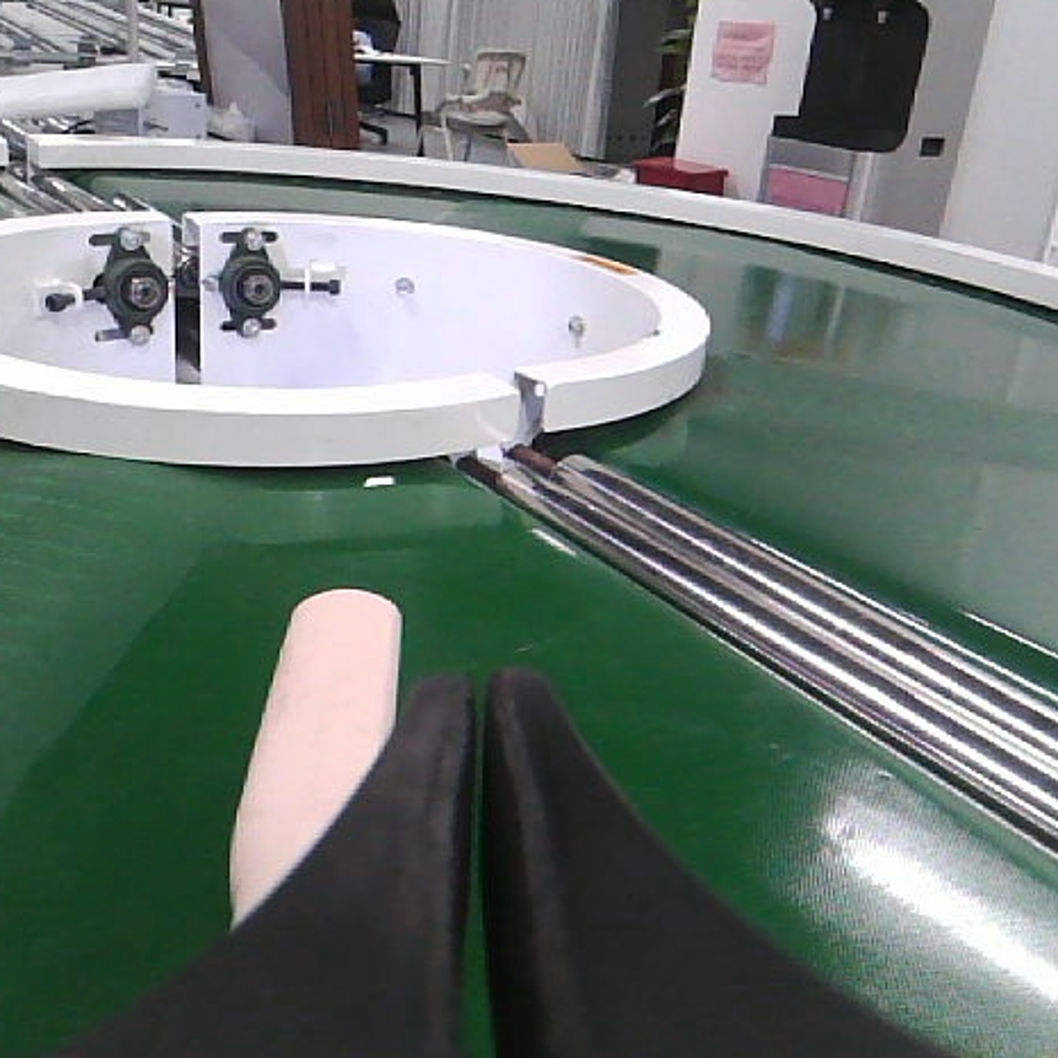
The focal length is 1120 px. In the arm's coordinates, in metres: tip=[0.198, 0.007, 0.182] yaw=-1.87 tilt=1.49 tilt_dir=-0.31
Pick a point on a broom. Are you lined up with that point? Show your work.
Broom: pixel (319, 720)
Going straight down, the gripper lands: below the image
Offset right in the image ≈ -0.031 m
Offset up in the image ≈ 0.165 m
Image right, in the arm's axes = (cos(yaw), sin(yaw)) = (cos(-1.87), sin(-1.87)) = (-0.295, -0.956)
Image up, in the arm's axes = (-sin(yaw), cos(yaw)) = (0.956, -0.295)
Move = offset right · image right + offset up · image up = -0.031 · (-0.295, -0.956) + 0.165 · (0.956, -0.295) = (0.167, -0.019) m
Goal = tip + move = (0.198, 0.007) + (0.167, -0.019) = (0.365, -0.012) m
Distance to move = √(0.167² + (-0.019)²) = 0.168 m
Lined up (within 0.02 m)? 0.168 ≥ 0.02, so no
